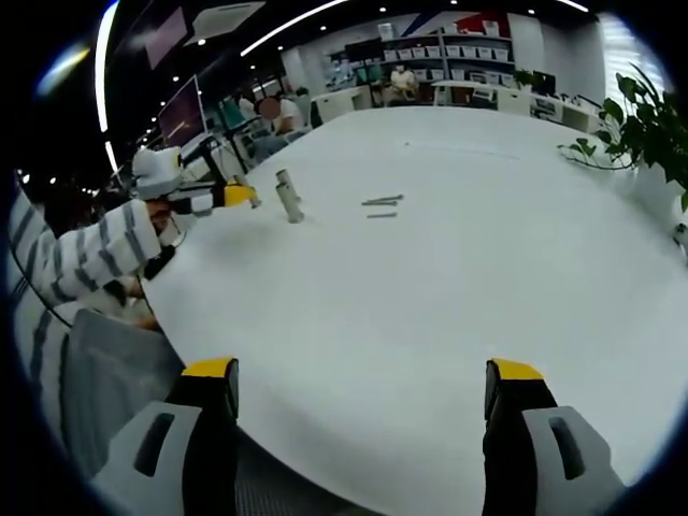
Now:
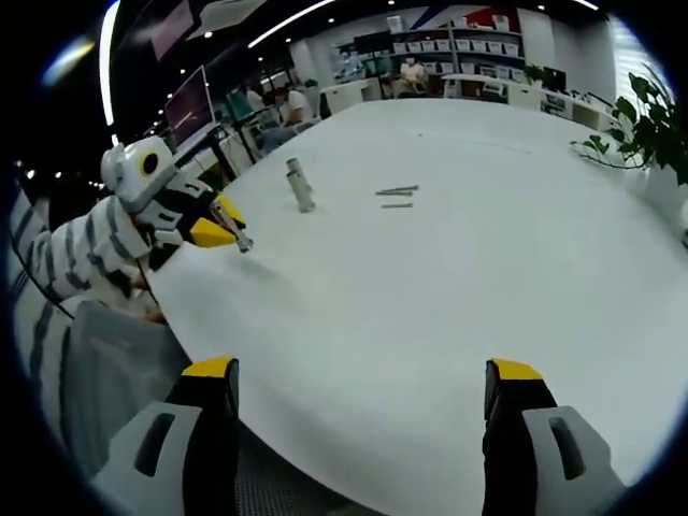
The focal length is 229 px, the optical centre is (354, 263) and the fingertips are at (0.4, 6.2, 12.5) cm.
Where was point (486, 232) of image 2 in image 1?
[471, 239]
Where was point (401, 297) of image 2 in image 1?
[388, 303]
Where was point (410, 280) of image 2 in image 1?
[395, 286]
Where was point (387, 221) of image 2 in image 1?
[375, 230]
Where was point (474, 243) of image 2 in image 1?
[459, 249]
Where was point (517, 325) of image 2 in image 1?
[508, 327]
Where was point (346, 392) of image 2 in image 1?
[338, 396]
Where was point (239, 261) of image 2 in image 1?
[231, 270]
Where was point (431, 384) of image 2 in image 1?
[425, 387]
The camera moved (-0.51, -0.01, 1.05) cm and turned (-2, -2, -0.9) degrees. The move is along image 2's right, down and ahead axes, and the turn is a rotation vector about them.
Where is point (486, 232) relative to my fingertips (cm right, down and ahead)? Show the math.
Same point in image 1: (471, 239)
Lens distortion: too large to triangulate
Depth by eye ≈ 22.2 cm
Right of the camera ≈ 14.6 cm
Down from the camera ≈ -3.4 cm
From the fingertips = (right, down, depth) - fingertips = (14.6, -3.4, 22.2) - (0.4, 6.2, 12.5) = (14.2, -9.6, 9.7) cm
Would the fingertips close on that exact spot? no
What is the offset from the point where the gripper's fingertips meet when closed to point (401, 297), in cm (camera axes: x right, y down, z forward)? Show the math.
Same point in image 1: (388, 303)
Lens distortion: small
With the camera's turn undone = (388, 303) rotated by (2, 2, 0.9) degrees = (395, 296)
Disparity in x = 395 - 401 = -6 px, too small to triangulate
Depth by eye ≈ 20.0 cm
Right of the camera ≈ 4.2 cm
Down from the camera ≈ 3.1 cm
From the fingertips = (right, down, depth) - fingertips = (4.2, 3.1, 20.0) - (0.4, 6.2, 12.5) = (3.8, -3.1, 7.5) cm
Would the fingertips close on that exact spot? no
